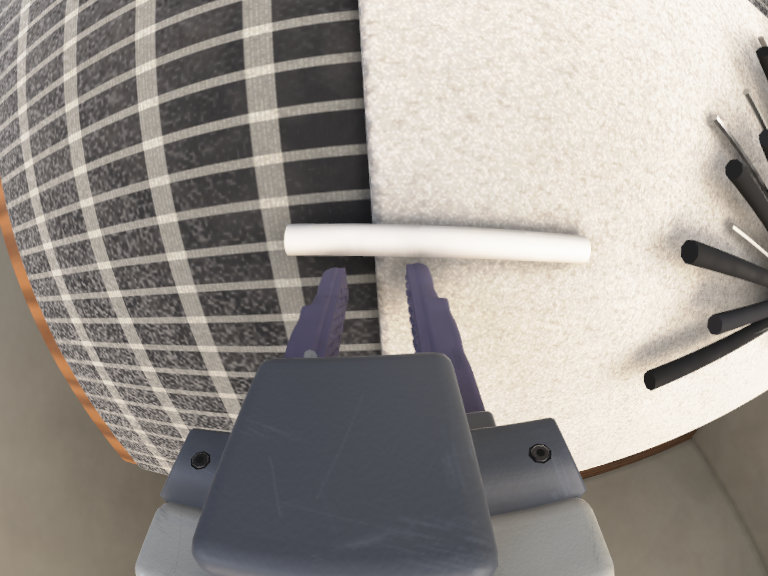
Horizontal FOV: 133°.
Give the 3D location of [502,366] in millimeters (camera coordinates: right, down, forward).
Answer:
(80, 53, 209)

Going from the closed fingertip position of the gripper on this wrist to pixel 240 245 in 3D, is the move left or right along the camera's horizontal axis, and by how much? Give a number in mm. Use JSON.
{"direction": "left", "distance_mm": 82}

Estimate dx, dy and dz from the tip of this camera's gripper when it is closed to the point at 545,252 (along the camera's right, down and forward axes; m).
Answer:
(0.087, -0.014, -0.013)

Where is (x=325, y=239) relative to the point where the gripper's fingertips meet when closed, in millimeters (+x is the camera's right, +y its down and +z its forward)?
(-24, -19, -16)

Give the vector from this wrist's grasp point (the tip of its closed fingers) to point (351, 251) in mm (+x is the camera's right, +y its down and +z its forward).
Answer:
(-12, -13, -13)

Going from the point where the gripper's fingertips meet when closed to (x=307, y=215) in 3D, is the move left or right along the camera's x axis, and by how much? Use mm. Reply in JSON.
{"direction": "left", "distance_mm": 39}

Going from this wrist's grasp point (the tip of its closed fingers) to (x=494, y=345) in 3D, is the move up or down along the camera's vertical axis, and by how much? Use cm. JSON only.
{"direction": "down", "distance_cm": 4.1}

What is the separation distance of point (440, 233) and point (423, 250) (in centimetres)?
1.2

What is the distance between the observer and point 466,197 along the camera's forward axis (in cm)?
15.9

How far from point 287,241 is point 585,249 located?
15.5cm

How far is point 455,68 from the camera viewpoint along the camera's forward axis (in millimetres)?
130

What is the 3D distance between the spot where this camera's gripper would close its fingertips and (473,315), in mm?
64

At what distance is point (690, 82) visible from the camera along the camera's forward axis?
0.381 ft

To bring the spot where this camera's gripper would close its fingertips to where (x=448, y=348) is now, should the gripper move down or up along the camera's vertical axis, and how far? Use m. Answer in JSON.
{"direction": "down", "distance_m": 0.023}

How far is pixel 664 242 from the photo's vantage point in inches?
6.59

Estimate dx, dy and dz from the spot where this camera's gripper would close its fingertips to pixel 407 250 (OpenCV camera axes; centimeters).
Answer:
(1.5, -1.4, -1.3)

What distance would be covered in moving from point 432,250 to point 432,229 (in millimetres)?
10

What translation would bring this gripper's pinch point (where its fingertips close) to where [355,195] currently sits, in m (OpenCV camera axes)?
(-0.011, -0.046, 0.004)

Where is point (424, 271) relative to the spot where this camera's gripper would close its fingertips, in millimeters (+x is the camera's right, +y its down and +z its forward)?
(23, -4, -15)

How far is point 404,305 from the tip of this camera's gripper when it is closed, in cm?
2.8
